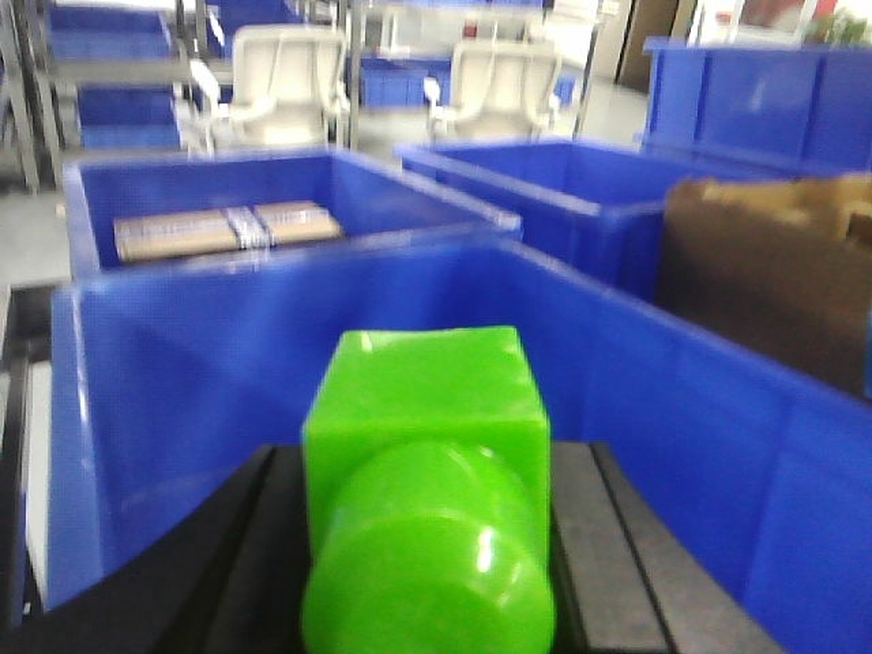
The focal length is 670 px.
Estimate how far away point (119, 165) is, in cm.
81.0
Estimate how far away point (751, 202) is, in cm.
64.6
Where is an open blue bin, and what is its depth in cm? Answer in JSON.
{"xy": [179, 354], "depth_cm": 45.8}
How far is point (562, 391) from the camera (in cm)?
47.7
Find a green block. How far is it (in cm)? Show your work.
Location: (425, 410)
Opposite edges: (307, 489), (551, 489)
Span in the image = 551 - 307 = 244 px
Real span ≈ 3.2 cm
Depth = focal length · real span / span in the image = 670 · 3.2 / 244 = 8.8 cm
